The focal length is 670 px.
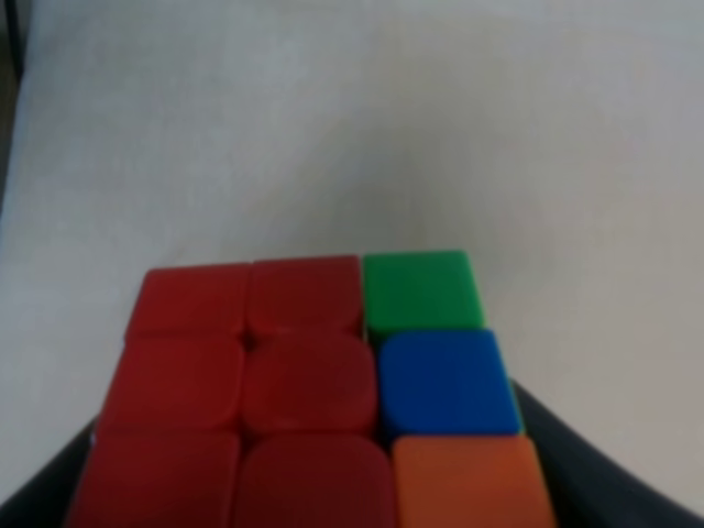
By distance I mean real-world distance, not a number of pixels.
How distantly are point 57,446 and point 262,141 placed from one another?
195 mm

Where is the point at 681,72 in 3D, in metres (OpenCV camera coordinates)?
(0.234, -0.149, 0.493)

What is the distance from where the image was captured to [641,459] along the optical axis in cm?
39.6

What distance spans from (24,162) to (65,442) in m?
0.147

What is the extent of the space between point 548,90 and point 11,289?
350mm

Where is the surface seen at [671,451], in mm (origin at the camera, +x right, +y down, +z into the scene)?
(185, 102, 402)

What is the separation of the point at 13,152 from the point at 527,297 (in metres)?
0.298

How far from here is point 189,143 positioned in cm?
38.4

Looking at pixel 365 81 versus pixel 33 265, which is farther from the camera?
pixel 365 81

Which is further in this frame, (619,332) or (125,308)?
(619,332)

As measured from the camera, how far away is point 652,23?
502mm

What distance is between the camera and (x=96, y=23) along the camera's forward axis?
391mm

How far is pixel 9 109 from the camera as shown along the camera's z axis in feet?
1.166

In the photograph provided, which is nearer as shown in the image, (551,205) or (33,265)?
(33,265)

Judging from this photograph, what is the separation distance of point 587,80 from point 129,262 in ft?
1.073

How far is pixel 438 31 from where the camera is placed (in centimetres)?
45.2

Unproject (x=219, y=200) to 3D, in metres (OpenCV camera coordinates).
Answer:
(-0.078, -0.043, 0.378)

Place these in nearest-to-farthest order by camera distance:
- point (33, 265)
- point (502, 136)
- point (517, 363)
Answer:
point (33, 265) → point (517, 363) → point (502, 136)

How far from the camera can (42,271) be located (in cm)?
34.3

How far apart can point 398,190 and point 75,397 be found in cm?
21.1

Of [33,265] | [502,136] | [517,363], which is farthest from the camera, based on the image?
[502,136]

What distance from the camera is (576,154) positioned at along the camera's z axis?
44.9cm

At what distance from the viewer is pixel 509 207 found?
0.424 meters
